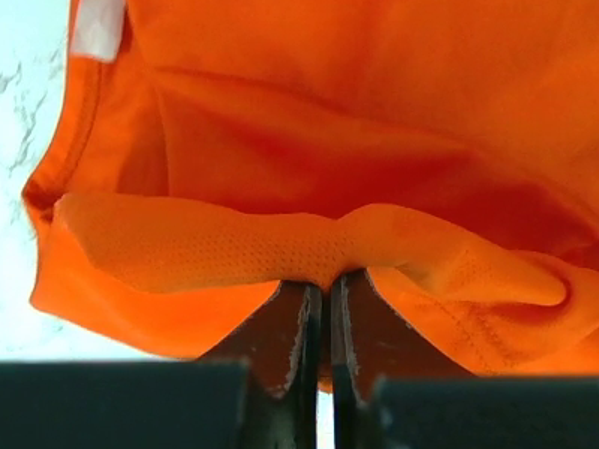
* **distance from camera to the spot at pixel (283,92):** 20.9cm.
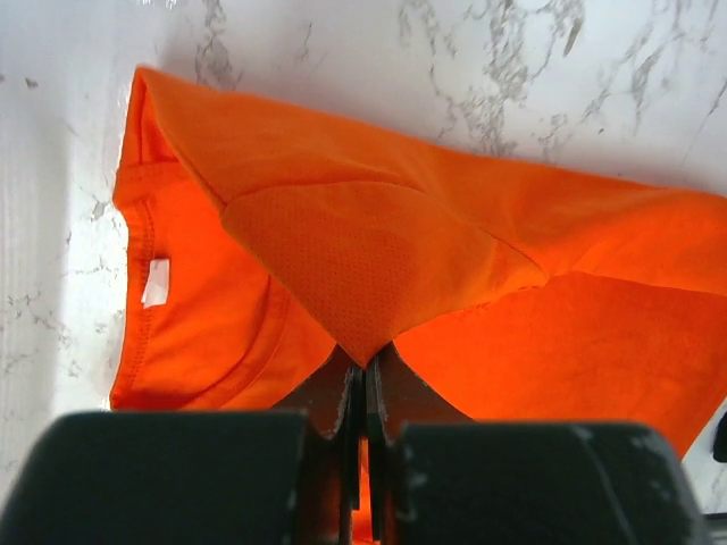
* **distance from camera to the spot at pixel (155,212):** 22.9cm.
